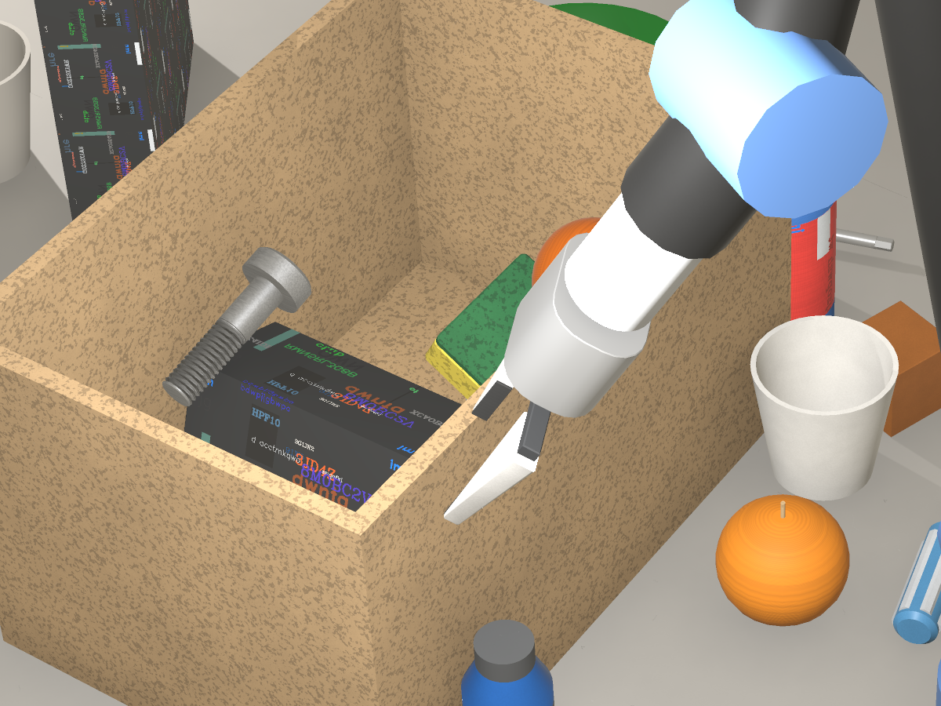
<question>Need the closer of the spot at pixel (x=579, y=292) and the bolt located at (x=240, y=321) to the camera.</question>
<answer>The spot at pixel (x=579, y=292).</answer>
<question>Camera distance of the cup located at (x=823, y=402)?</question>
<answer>6.3 feet.</answer>
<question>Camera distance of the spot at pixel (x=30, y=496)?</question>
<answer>5.7 feet.</answer>
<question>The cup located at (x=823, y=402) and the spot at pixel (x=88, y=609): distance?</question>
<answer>1.4 feet.</answer>
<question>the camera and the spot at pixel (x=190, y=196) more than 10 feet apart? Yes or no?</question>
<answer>No.</answer>
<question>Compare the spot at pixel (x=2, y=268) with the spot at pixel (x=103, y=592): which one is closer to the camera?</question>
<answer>The spot at pixel (x=103, y=592).</answer>
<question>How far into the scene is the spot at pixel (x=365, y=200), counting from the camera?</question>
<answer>6.5 feet.</answer>
